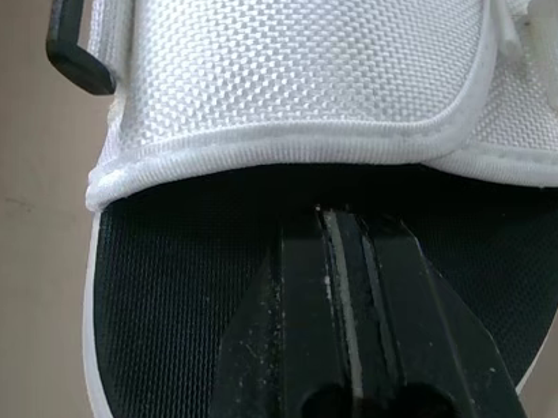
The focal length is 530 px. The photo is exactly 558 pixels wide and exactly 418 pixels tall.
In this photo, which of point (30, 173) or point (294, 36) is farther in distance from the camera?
point (30, 173)

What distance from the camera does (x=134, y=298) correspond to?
97 mm

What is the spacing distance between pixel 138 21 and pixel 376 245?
56mm

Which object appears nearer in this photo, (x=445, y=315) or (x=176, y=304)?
(x=445, y=315)

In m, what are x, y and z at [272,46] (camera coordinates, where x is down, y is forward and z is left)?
(-0.026, 0.082, 0.001)

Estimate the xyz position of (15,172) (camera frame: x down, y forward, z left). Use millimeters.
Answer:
(-8, 118, 58)

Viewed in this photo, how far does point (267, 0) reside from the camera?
80 millimetres

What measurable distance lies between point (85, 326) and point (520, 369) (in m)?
0.084

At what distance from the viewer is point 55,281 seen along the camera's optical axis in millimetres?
106

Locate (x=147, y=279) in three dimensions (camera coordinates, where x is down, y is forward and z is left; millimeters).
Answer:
(13, 98, 24)

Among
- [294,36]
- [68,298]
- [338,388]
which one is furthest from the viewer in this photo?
[68,298]

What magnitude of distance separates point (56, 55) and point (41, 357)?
2.12 inches

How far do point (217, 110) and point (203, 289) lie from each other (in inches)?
1.29

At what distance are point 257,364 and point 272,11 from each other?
0.168 feet

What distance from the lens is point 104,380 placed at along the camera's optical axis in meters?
0.093

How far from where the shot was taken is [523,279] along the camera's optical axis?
0.360ft

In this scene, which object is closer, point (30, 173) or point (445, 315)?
point (445, 315)

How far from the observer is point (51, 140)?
4.82 inches

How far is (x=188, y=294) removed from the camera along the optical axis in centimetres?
9.7

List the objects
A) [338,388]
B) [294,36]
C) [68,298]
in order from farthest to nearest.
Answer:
[68,298], [294,36], [338,388]

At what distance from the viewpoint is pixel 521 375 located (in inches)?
4.11

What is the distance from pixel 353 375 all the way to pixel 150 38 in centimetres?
6.2

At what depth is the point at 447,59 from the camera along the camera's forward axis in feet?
0.309
